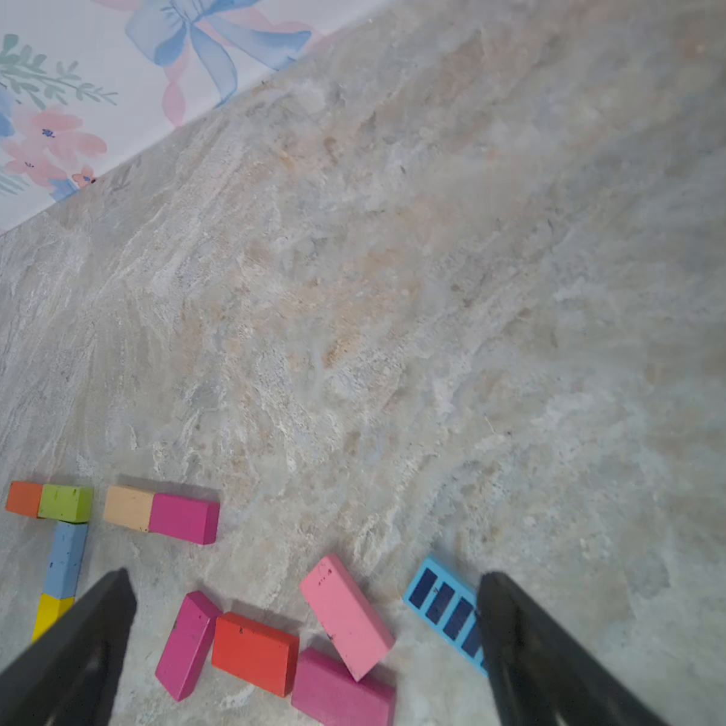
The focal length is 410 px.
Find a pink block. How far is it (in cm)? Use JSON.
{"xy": [348, 616], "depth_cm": 25.4}
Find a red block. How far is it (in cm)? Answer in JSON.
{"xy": [256, 651], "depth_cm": 27.6}
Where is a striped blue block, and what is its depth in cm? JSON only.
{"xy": [440, 605], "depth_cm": 23.3}
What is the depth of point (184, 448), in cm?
36.5
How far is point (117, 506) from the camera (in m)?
0.367
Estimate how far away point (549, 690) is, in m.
0.068
